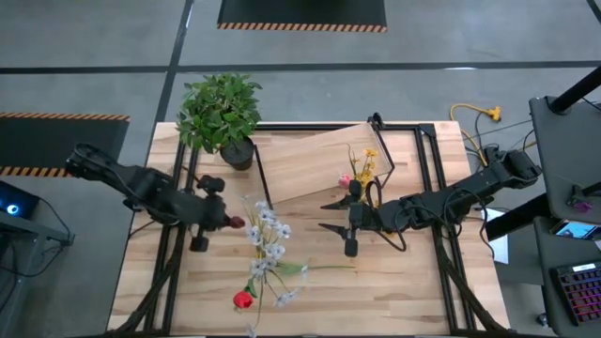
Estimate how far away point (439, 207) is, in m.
0.688
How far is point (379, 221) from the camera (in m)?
0.712
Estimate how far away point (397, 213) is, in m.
0.637
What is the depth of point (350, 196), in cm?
75.7
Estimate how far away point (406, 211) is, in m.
0.636
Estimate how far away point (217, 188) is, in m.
0.745
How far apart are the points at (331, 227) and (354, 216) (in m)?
0.091
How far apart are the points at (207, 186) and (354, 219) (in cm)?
38.0
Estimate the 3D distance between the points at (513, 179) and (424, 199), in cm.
18.8
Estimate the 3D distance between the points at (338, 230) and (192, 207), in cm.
34.7
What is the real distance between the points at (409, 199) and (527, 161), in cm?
27.5
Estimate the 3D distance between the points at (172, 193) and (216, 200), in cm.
11.2
